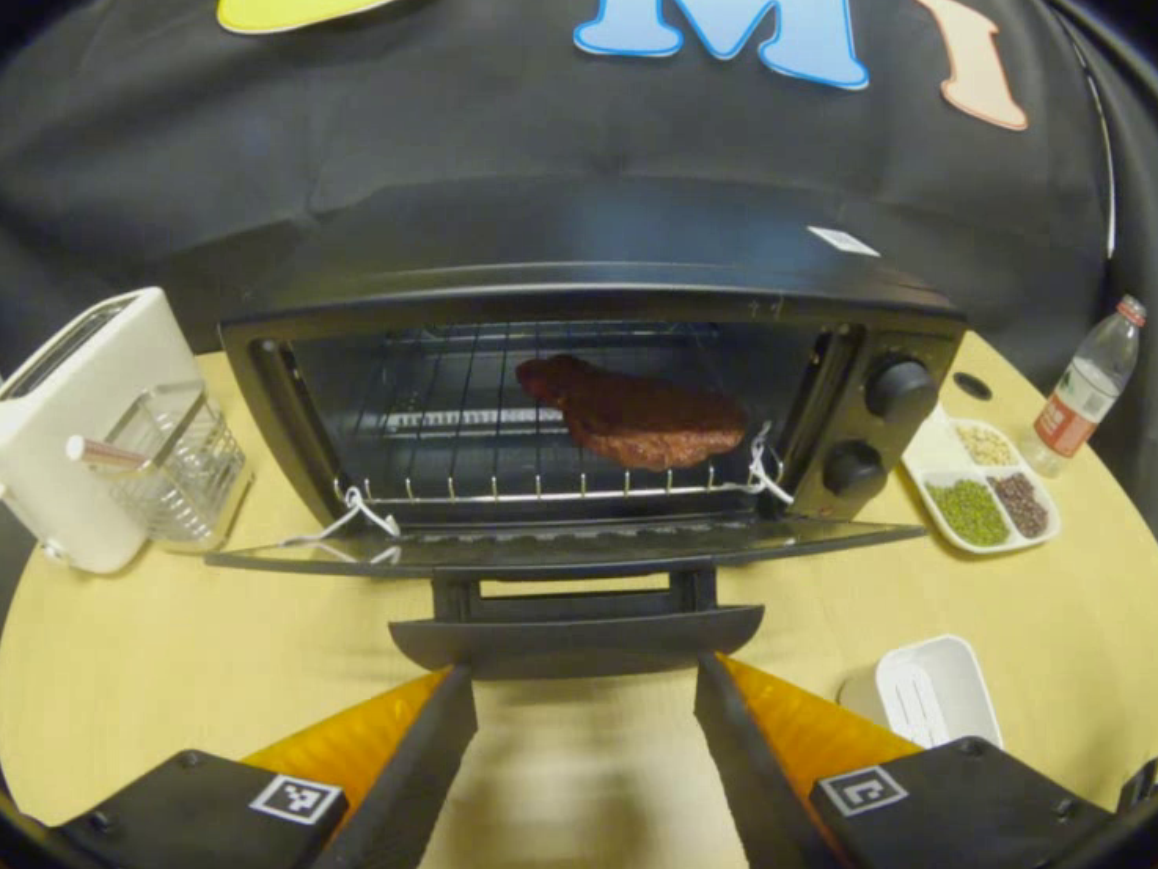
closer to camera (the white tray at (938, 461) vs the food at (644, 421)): The food.
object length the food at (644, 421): 4 inches.
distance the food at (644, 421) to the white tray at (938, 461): 10 inches.
